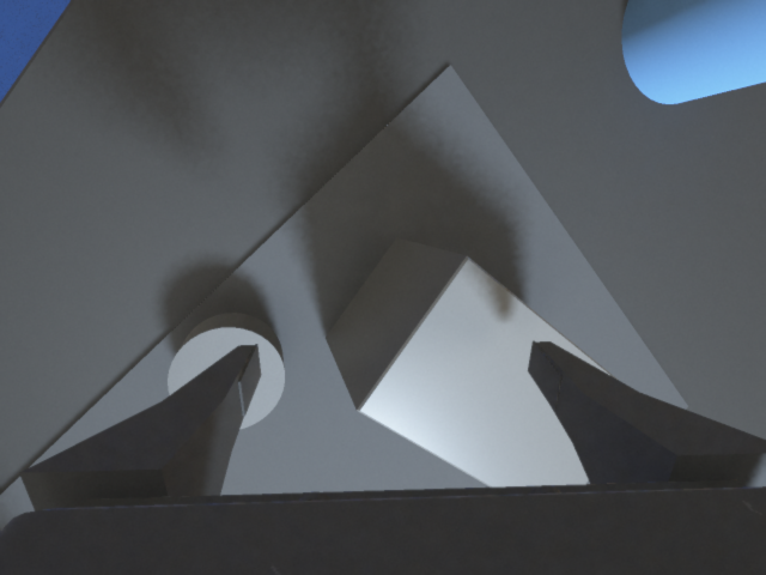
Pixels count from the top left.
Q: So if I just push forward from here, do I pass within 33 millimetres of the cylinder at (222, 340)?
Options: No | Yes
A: No
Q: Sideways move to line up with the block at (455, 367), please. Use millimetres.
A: right by 20 millimetres
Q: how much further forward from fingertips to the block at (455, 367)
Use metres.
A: 0.008 metres
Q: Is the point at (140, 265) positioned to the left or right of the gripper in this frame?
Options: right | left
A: left
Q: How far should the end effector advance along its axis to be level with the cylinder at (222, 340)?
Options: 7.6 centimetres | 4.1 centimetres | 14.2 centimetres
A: 4.1 centimetres
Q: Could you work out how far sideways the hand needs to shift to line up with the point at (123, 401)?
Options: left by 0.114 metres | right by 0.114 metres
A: left by 0.114 metres
